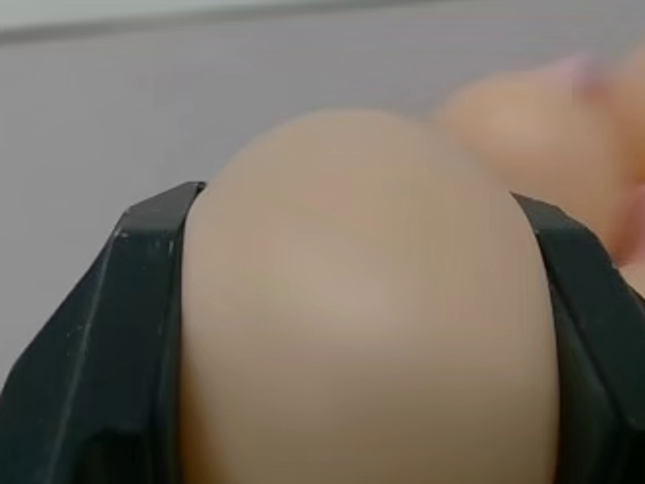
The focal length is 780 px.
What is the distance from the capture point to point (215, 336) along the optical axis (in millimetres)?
65

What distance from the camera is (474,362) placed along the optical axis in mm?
64

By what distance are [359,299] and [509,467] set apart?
0.060 ft

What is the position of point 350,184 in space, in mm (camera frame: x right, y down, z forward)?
(2, -5, 72)

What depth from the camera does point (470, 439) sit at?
0.064m

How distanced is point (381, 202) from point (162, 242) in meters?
0.021

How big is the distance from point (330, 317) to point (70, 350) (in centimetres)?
2.2

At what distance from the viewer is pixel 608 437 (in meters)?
0.064

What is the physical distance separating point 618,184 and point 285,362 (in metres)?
0.080

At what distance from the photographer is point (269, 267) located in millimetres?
67

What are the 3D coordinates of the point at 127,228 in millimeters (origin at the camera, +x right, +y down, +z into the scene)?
(-19, -1, 76)

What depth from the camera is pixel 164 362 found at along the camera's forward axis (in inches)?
2.47

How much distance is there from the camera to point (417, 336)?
6.4 cm

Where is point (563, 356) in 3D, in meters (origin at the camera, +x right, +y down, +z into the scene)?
(0.020, 0.010, 0.069)

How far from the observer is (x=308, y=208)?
7.0 cm

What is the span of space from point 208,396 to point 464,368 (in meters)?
0.021

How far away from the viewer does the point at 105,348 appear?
0.063m
